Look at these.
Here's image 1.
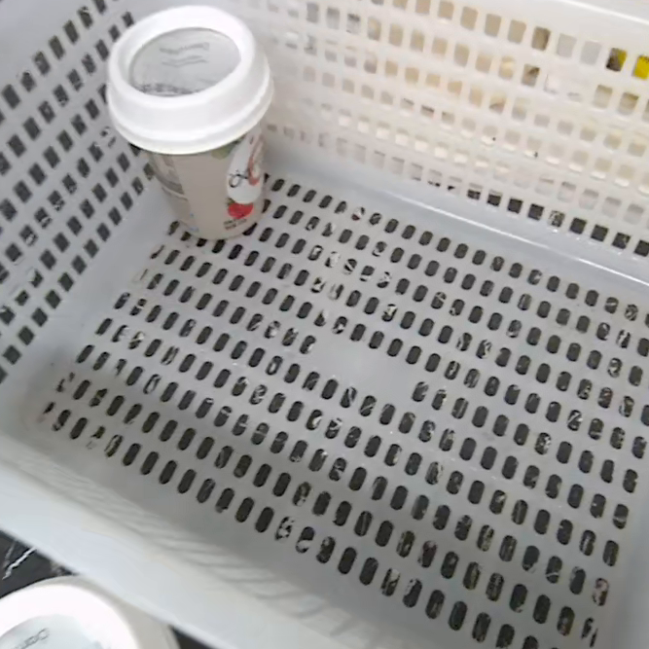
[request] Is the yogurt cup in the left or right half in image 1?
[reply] left
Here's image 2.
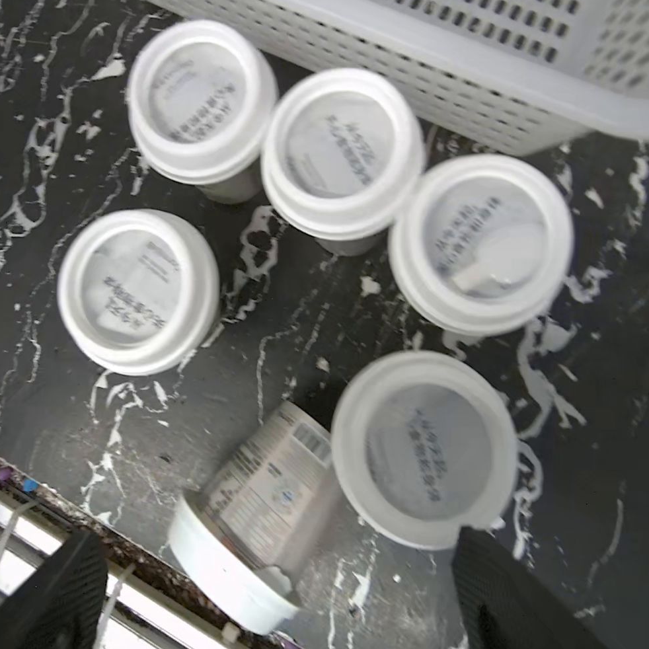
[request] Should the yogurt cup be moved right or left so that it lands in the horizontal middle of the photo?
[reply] right
